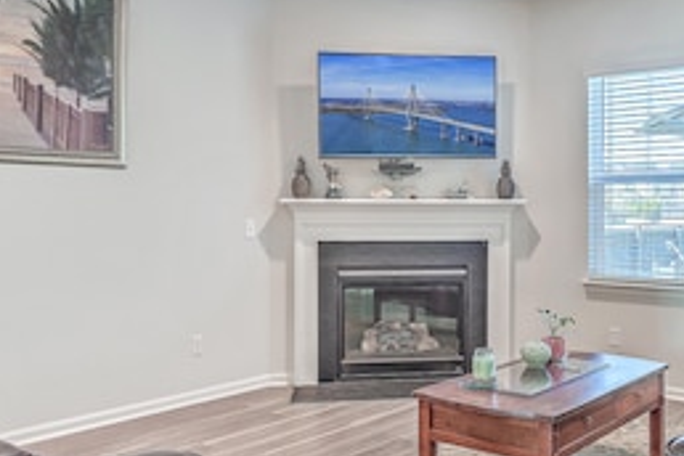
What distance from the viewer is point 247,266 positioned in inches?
209

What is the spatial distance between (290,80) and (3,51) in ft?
5.75

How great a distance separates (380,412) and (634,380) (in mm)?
1764

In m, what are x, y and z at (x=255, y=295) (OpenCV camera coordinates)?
(-0.53, 0.44, 5.34)

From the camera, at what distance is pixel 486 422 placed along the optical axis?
2.94m

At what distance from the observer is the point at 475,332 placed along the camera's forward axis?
17.4 feet

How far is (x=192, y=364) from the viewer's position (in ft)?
16.5

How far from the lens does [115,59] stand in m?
4.63

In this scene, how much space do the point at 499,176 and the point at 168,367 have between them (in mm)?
2478

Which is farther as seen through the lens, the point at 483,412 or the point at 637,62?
the point at 637,62

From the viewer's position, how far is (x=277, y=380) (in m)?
5.39

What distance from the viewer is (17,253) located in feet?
14.2

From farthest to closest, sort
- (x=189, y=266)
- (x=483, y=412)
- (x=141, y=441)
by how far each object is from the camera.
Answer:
1. (x=189, y=266)
2. (x=141, y=441)
3. (x=483, y=412)

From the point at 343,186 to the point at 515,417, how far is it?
282 cm

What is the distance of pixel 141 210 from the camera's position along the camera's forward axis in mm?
4799

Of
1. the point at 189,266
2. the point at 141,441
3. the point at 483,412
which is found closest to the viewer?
the point at 483,412

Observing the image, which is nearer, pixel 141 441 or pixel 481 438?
pixel 481 438

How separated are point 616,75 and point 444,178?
1.35 m

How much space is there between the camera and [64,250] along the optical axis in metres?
4.50

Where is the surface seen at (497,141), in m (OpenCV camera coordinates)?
(1.10, -0.60, 5.36)

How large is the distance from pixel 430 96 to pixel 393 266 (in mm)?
1172

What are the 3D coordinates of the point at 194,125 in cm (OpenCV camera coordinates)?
(-87, -63, 502)

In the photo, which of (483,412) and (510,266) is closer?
(483,412)
